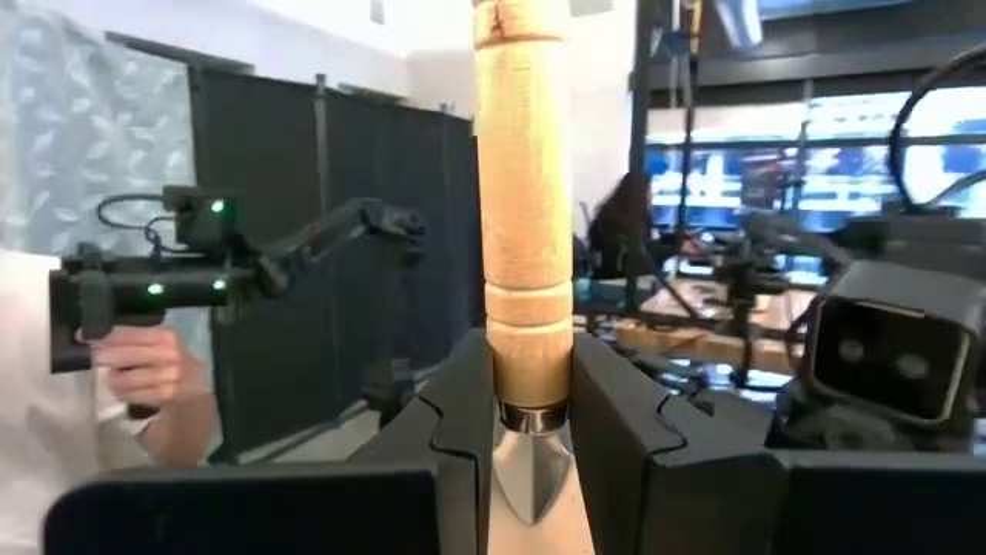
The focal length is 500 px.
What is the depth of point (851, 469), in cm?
3.5
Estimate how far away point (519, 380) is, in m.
0.10
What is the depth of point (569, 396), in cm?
9.6
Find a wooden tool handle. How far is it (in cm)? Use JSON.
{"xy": [521, 82], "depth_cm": 8.5}
